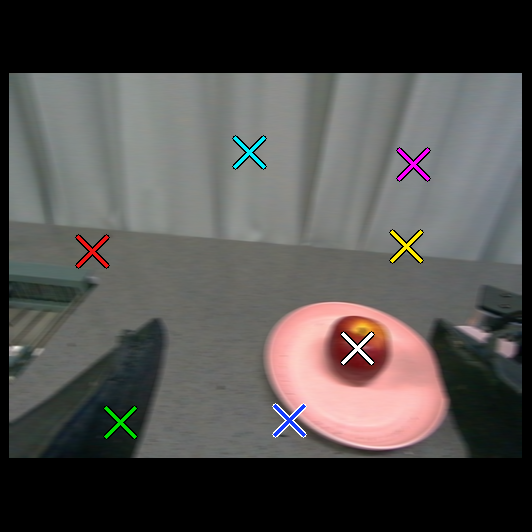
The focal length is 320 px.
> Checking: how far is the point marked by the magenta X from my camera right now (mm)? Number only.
598
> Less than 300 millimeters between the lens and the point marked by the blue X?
no
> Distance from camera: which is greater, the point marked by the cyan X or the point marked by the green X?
point marked by the cyan X
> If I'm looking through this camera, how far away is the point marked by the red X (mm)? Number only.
665
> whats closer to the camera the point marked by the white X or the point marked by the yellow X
point marked by the white X
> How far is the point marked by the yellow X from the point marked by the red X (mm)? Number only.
678
